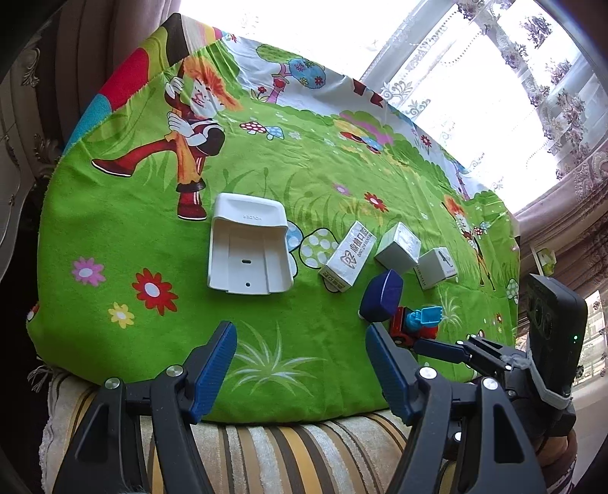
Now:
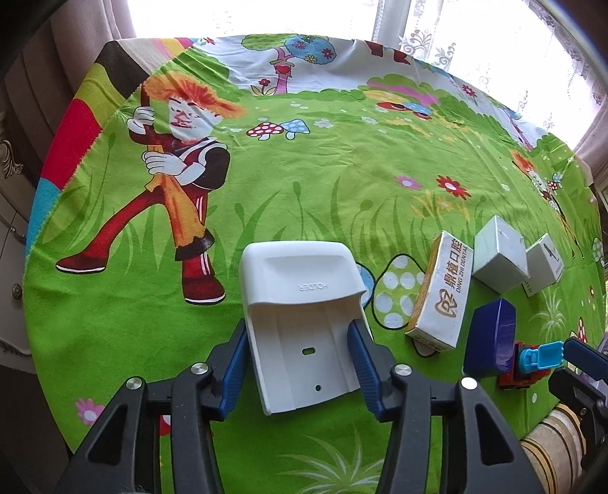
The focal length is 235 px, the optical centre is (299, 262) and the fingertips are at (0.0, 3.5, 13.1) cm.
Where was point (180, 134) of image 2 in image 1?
[195, 109]
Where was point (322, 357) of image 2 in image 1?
[254, 268]
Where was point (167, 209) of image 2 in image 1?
[176, 157]
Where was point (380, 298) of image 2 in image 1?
[304, 247]
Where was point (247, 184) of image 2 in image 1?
[233, 159]
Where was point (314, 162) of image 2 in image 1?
[280, 159]
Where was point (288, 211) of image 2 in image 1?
[257, 183]
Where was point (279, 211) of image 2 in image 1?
[251, 181]
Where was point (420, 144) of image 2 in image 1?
[361, 168]
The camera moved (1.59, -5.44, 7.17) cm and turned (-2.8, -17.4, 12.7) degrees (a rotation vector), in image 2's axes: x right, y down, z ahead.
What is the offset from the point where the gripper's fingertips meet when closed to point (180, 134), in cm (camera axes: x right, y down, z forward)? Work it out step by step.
Match in image 1: (195, 109)
Lens distortion: too large to triangulate
Depth by eye ≈ 18.1 cm
Right of the camera ≈ -11.5 cm
Down from the camera ≈ -12.4 cm
From the fingertips = (right, down, depth) - fingertips = (-11.5, -12.4, 18.1) - (0.0, 3.5, 13.1) = (-11.5, -15.9, 5.0) cm
If I closed now, would that point be between the fingertips? no
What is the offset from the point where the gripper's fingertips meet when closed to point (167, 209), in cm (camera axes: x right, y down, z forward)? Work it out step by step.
Match in image 1: (176, 157)
Lens distortion: too large to triangulate
Depth by eye ≈ 15.0 cm
Right of the camera ≈ -9.8 cm
Down from the camera ≈ -3.9 cm
From the fingertips = (right, down, depth) - fingertips = (-9.8, -3.9, 15.0) - (0.0, 3.5, 13.1) = (-9.8, -7.4, 1.9) cm
If I closed now, would that point be between the fingertips? no
